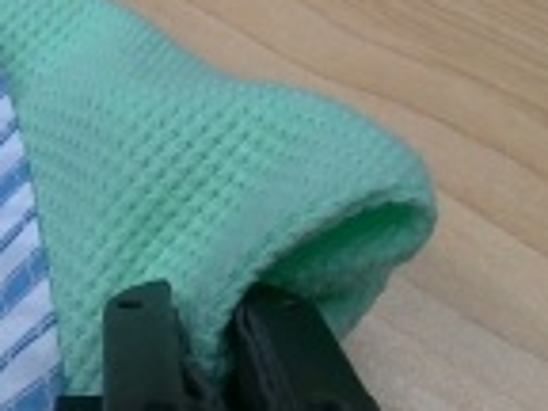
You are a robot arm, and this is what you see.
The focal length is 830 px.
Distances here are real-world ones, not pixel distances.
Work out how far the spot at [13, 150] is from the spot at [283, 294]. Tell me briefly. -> My estimate is 5.7 cm.
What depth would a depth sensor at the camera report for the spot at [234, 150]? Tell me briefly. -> I'd estimate 10.9 cm.
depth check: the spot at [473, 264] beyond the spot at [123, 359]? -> yes
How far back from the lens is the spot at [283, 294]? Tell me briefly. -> The camera is 9.8 cm from the spot at [283, 294].
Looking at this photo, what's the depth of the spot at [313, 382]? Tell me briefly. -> Roughly 7.9 cm from the viewpoint.
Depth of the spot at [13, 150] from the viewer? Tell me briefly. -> Depth: 13.1 cm.
